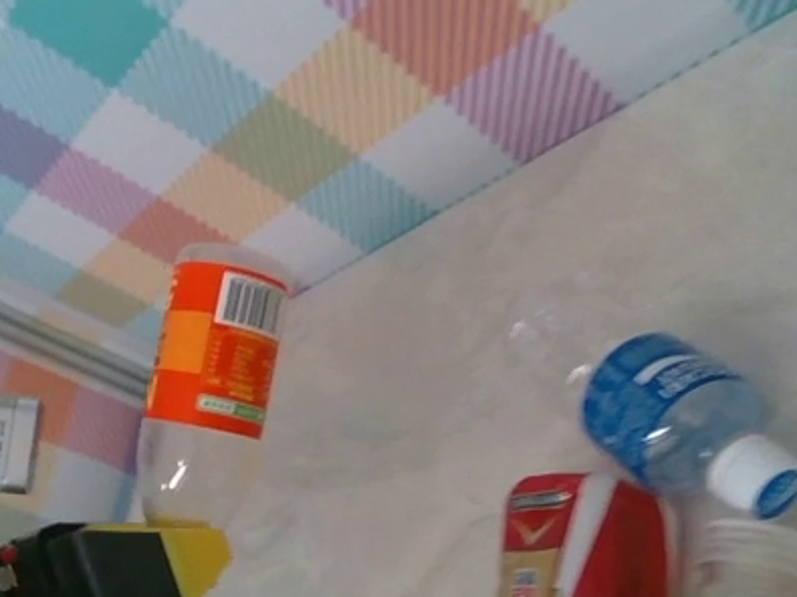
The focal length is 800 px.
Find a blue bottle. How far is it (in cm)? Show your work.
Pixel: (674, 414)
Endpoints: (607, 355), (781, 511)
Size in pixels = sqrt((781 - 607)**2 + (511 - 355)**2) = 234 px
True size ~ 9.6 cm
Depth = focal length * true size / size in pixels = 800 * 9.6 / 234 = 32.8 cm
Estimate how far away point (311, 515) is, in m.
0.612
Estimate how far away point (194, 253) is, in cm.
37.3
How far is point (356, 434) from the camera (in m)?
0.611
